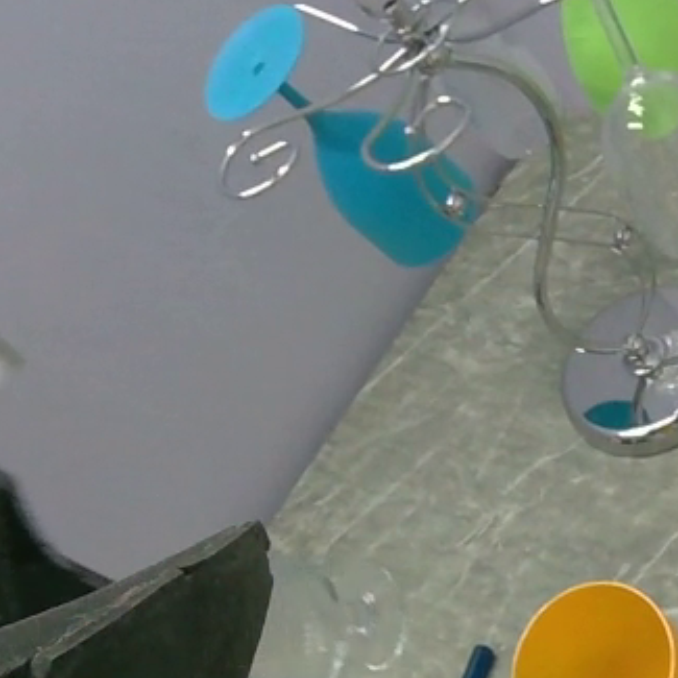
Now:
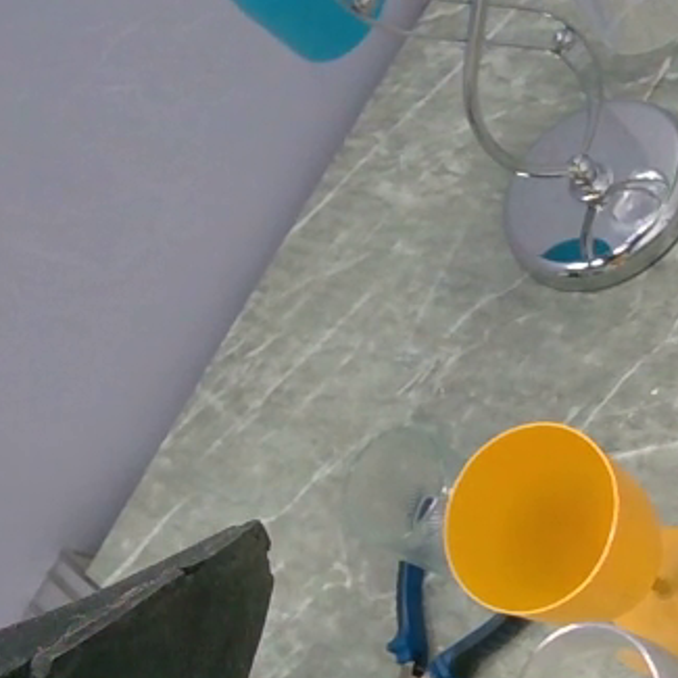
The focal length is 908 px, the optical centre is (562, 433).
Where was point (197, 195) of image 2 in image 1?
[281, 356]
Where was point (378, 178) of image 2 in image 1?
[445, 345]
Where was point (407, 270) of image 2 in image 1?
[469, 430]
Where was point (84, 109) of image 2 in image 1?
[192, 282]
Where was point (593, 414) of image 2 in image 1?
[643, 571]
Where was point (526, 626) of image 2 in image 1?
out of view
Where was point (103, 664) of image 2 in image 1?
on the gripper
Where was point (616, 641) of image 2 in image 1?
out of view
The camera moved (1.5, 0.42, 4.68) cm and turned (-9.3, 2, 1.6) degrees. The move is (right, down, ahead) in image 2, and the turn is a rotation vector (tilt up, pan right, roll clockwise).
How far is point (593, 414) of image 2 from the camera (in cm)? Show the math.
Same point in image 1: (643, 571)
Lens distortion: small
With the camera's turn undone = (643, 571) rotated by (9.3, -2, -1.6) degrees = (612, 421)
Shift in x = 612 − 593 = 19 px
Pixels from centre = 612 − 562 = 50 px
Depth = (focal length × move right − pixels from centre × move ahead) ÷ shift = (908 × 1.5 − 50 × 4.68) ÷ 19 = (1362 − 234) ÷ 19 = 1128 ÷ 19 = 59.4 cm
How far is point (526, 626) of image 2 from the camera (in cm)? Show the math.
Same point in image 1: out of view, so can't triangulate
Depth ≈ 55.1 cm
